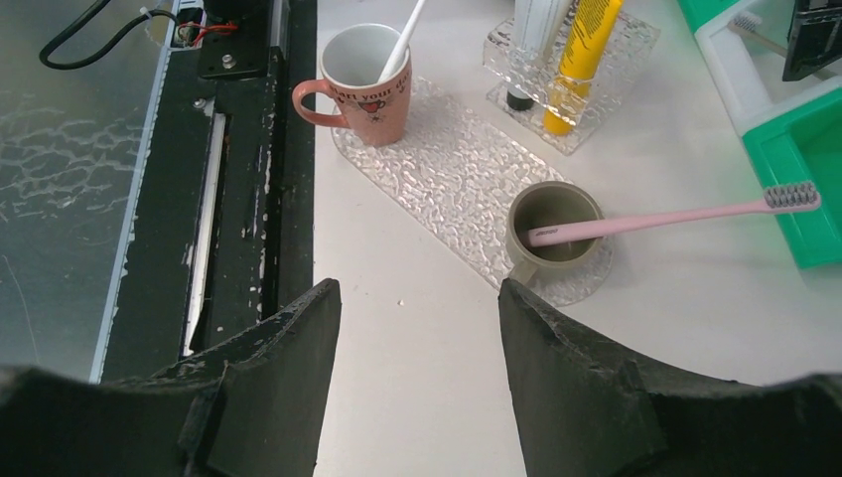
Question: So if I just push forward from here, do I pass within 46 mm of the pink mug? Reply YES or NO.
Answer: NO

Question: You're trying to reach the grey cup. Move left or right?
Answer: From the hand's current position, the grey cup is to the right.

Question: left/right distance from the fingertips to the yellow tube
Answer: Measured left/right from the fingertips, the yellow tube sits 116 mm right.

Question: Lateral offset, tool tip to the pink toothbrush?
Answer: Lining my fingers up with the pink toothbrush takes a sideways move of 188 mm right.

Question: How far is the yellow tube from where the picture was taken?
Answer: The yellow tube is at a depth of 283 mm.

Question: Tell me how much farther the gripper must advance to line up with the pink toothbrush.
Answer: Counting only the direction the gripper points, the pink toothbrush is ahead of the jaw tips by 68 mm.

